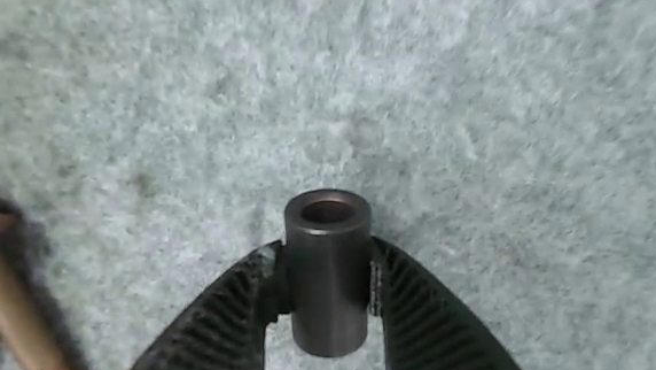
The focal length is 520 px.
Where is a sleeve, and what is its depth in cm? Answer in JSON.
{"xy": [329, 244], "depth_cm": 11.2}
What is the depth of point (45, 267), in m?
0.132
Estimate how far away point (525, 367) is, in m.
0.150
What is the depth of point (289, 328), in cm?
14.0
